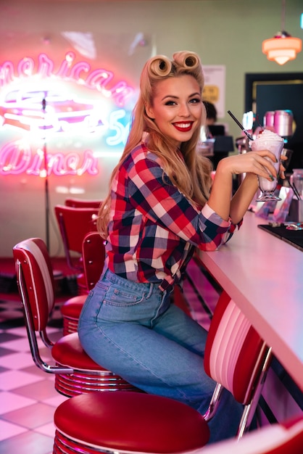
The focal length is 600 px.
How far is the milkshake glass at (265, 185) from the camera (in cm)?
191.7
